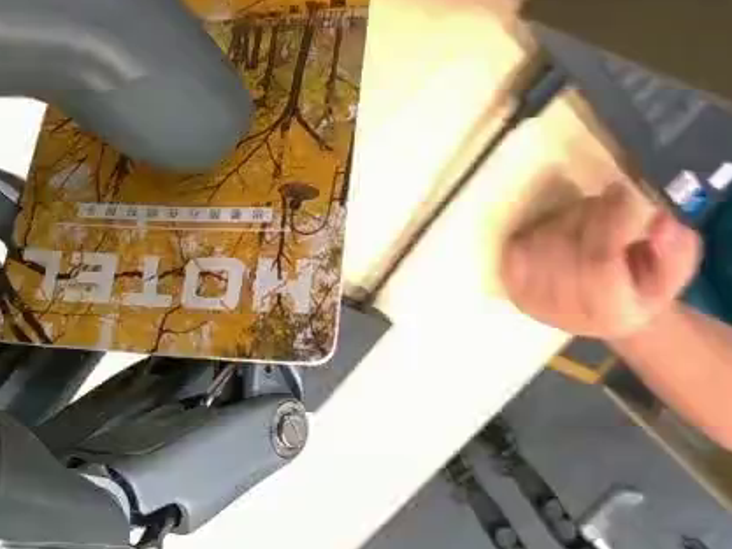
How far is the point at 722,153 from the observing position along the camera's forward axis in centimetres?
48.9

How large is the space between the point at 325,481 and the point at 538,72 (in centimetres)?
28.5

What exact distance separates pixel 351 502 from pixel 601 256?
250 millimetres

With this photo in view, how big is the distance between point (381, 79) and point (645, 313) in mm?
201

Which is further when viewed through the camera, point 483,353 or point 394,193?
point 483,353

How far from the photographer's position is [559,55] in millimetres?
356

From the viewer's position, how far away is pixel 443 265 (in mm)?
429

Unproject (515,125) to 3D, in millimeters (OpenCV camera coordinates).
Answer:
(68, -70, 371)

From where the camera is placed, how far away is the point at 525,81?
1.243 ft

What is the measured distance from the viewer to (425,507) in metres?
2.496

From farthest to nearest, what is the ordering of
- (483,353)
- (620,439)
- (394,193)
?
(620,439) → (483,353) → (394,193)

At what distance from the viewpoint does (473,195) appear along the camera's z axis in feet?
1.342

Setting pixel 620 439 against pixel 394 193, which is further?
pixel 620 439

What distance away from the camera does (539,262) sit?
433mm

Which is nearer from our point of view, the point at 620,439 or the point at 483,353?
the point at 483,353

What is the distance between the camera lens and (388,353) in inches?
17.77

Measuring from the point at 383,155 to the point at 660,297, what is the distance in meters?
0.177

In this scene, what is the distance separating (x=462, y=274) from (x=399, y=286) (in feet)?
0.148

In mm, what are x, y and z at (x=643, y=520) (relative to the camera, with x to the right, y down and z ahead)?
(1195, 1082, 3596)

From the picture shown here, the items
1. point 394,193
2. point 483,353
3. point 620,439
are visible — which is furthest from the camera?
point 620,439

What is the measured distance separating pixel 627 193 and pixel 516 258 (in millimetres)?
67

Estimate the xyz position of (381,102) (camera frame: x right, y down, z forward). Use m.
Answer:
(0.006, -0.075, 0.336)

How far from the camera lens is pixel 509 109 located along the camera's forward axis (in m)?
0.385
